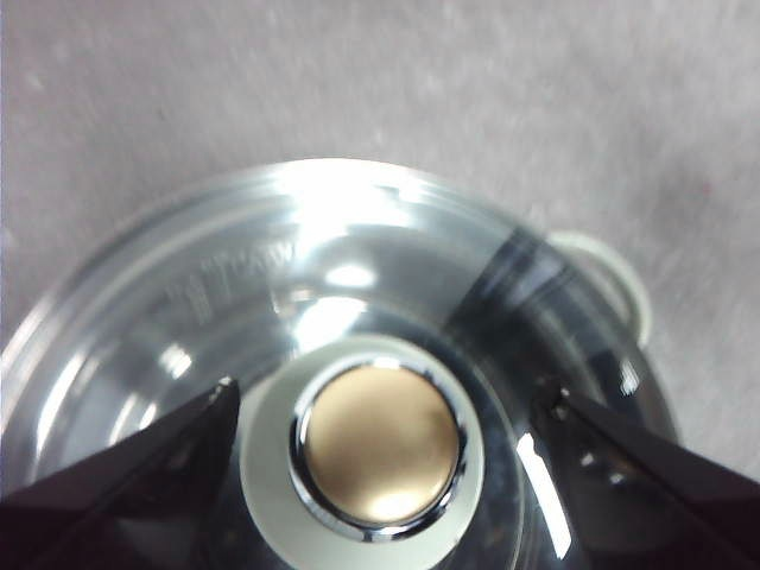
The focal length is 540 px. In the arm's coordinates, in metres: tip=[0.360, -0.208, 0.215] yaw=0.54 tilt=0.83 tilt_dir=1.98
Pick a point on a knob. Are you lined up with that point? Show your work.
Knob: pixel (378, 457)
Spot straight below the gripper: (384, 402)
Gap right in the image ≈ -0.002 m
Gap up in the image ≈ -0.014 m
Image right, in the arm's axes = (cos(yaw), sin(yaw)) = (cos(0.54), sin(0.54)) = (0.858, 0.514)
Image up, in the arm's axes = (-sin(yaw), cos(yaw)) = (-0.514, 0.858)
Move = gap right × image right + gap up × image up = -0.002 × (0.858, 0.514) + (-0.014) × (-0.514, 0.858) = (0.005, -0.013) m
New position = tip + move = (0.360, -0.208) + (0.005, -0.013) = (0.365, -0.221) m
Distance to move = √(0.005² + (-0.013)²) = 0.014 m
Lined up (within 0.02 m)? 0.014 < 0.02, so yes
